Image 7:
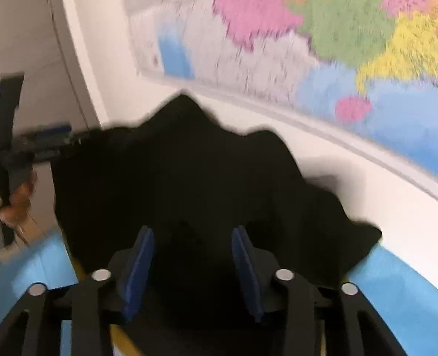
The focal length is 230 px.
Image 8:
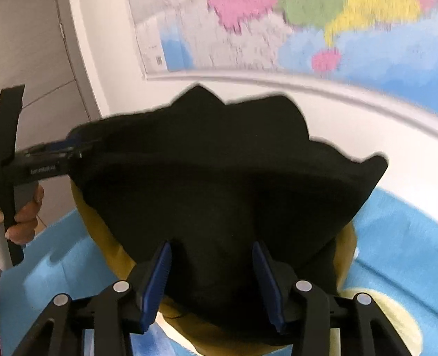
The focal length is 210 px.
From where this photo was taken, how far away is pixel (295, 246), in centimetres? 12.0 cm
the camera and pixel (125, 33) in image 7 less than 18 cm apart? no
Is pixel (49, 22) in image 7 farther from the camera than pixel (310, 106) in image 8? yes
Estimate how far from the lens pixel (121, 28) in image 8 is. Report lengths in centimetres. 51.4 cm
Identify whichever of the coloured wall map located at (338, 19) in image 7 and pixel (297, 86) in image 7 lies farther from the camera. pixel (297, 86) in image 7
